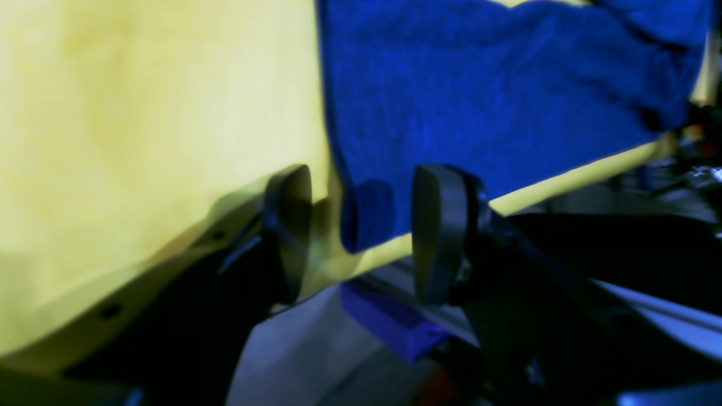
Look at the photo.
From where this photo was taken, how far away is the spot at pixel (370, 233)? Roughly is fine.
Estimated at 6 inches.
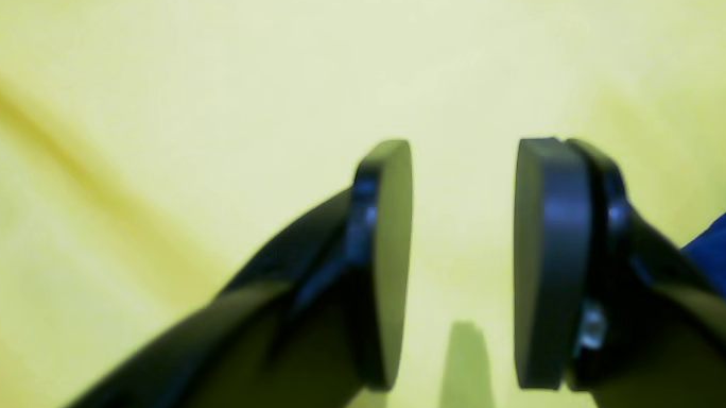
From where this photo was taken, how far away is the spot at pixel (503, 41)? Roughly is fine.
Estimated at 9 inches.
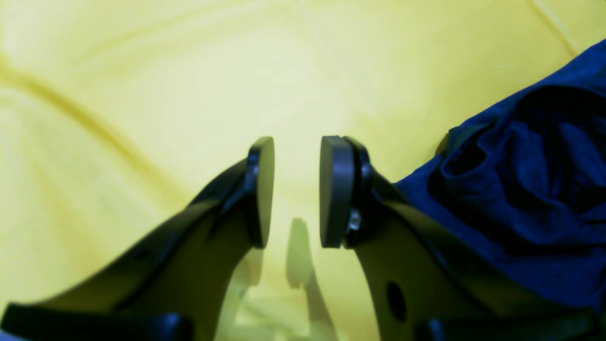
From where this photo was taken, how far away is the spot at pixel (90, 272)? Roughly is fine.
Estimated at 7 inches.
